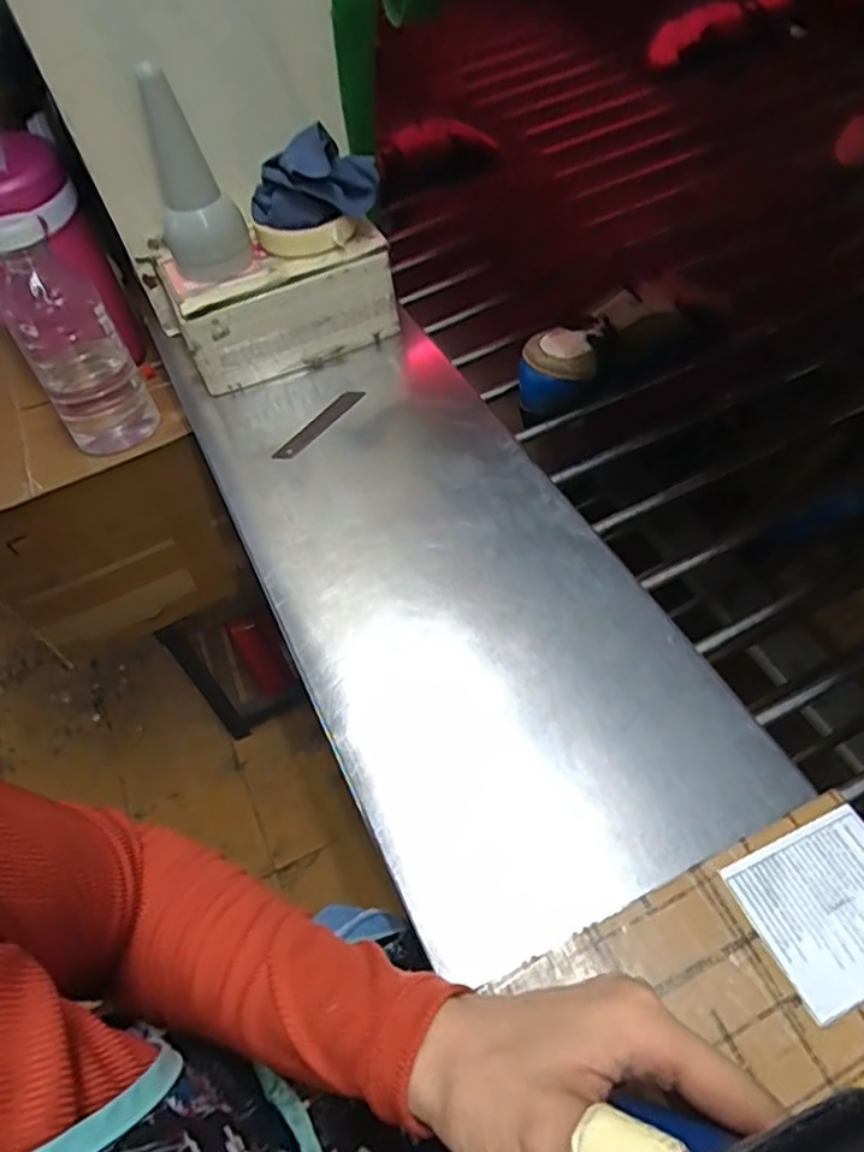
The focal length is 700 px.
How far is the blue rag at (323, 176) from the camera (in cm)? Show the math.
Edge pixels: (251, 197), (378, 197)
Actual size ≈ 10.6 cm
Size in pixels = 378 - 251 = 127 px
Depth = focal length * actual size / size in pixels = 700 * 10.6 / 127 = 58.4 cm
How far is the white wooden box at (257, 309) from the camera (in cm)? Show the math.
Edge pixels: (161, 324), (396, 298)
Actual size ≈ 22.2 cm
Size in pixels = sqrt((396 - 161)^2 + (324 - 298)^2) = 236 px
Depth = focal length * actual size / size in pixels = 700 * 22.2 / 236 = 65.8 cm
